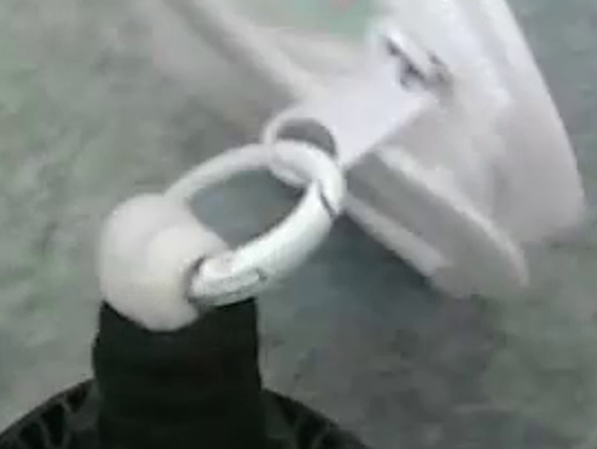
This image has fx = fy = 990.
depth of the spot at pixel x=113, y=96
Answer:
Roughly 31.6 centimetres.
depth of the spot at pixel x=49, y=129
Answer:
Roughly 30.1 centimetres.
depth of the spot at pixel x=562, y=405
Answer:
Roughly 27.4 centimetres.
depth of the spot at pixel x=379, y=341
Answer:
Roughly 27.5 centimetres.
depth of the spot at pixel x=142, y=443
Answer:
Roughly 11.7 centimetres.
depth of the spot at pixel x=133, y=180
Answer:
Roughly 29.4 centimetres.
